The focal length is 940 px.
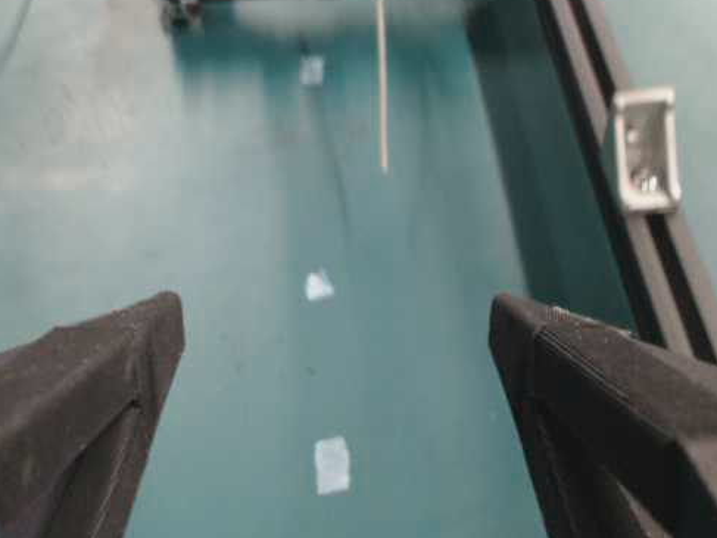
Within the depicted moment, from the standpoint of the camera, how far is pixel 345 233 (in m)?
0.351

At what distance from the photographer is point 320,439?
0.295 meters

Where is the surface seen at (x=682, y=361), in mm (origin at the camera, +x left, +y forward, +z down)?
(-42, 122, 12)

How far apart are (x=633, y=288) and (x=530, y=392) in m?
0.168

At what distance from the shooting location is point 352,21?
0.435m

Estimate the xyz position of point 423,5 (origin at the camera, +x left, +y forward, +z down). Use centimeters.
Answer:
(-3.0, 44.2, -12.3)

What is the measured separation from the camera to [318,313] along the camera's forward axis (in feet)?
1.074

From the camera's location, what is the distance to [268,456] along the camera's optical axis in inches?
11.51

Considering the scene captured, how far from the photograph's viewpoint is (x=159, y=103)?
0.403 metres

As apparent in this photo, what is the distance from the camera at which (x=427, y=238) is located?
34.8 cm

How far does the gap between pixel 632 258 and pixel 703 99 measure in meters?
0.130

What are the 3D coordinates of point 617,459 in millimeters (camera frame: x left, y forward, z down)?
(-29, 107, 21)

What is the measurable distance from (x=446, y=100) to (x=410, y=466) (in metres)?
0.172

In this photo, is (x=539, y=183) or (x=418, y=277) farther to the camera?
(x=539, y=183)

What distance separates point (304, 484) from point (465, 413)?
56mm

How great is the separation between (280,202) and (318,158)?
2.8 cm

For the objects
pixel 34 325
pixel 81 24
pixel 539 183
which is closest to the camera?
pixel 34 325

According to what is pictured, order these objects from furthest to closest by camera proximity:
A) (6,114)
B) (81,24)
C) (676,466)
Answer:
(81,24) > (6,114) > (676,466)

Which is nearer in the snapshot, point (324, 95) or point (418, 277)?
point (418, 277)

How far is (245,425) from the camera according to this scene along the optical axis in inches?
11.78

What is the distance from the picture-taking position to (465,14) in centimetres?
43.5

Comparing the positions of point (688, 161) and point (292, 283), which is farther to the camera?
point (688, 161)

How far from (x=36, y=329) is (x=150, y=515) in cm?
8.7
